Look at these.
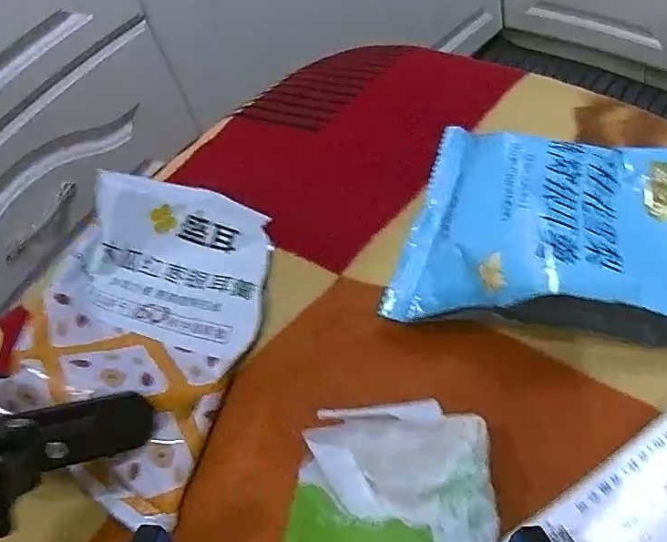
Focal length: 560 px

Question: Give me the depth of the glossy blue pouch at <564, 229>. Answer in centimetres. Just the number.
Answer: 15.5

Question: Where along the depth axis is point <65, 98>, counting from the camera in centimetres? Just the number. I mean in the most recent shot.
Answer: 53.5

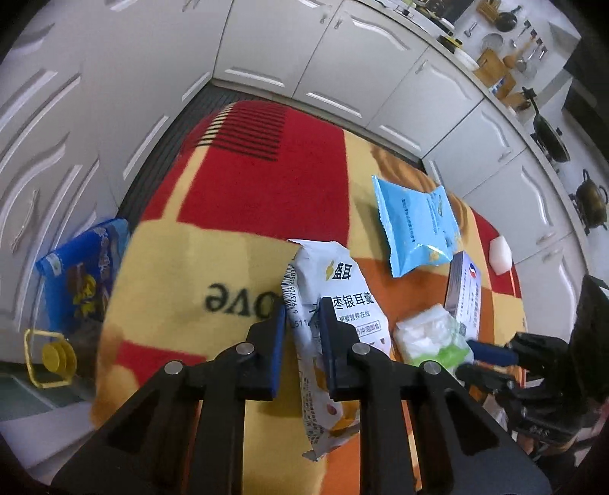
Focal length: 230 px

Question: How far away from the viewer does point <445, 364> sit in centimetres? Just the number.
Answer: 13.8

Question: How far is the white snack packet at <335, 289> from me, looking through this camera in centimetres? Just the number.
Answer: 12.6

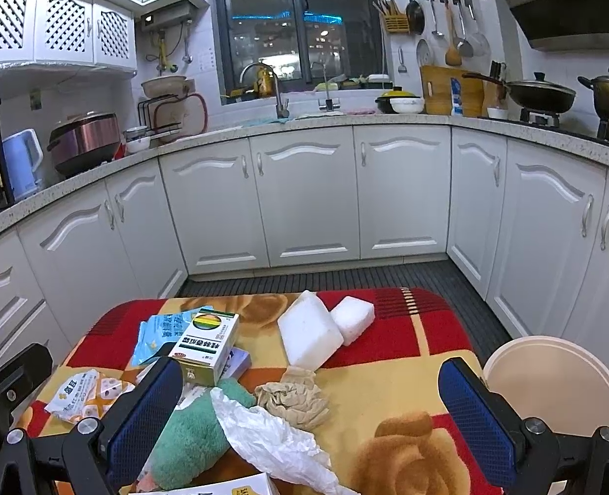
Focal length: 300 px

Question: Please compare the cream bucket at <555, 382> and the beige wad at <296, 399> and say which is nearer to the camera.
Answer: beige wad

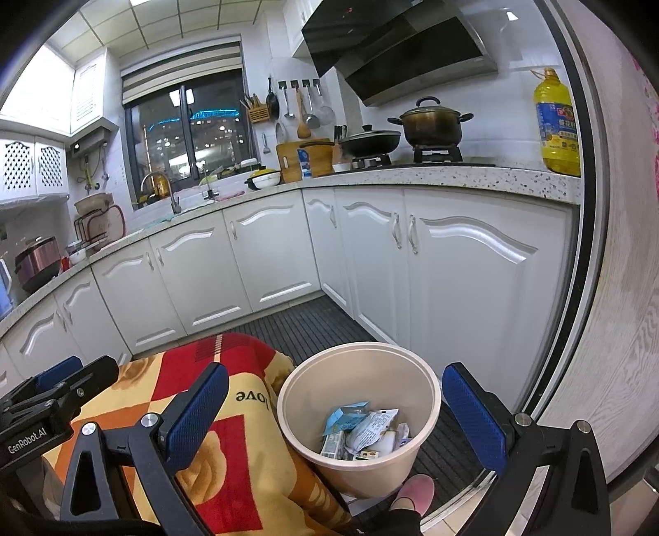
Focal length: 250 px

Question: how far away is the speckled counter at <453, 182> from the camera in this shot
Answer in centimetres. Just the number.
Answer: 42.6

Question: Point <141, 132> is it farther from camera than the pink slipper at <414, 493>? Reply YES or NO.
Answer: YES

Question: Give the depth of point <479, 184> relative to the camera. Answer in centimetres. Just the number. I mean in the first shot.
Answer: 17.8

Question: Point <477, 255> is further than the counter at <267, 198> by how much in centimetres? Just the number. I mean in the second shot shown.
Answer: 9.5

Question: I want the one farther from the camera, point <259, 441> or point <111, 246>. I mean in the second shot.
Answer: point <111, 246>

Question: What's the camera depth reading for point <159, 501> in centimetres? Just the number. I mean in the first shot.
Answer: 15.9

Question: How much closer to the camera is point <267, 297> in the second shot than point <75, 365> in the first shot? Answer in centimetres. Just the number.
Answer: 2.3

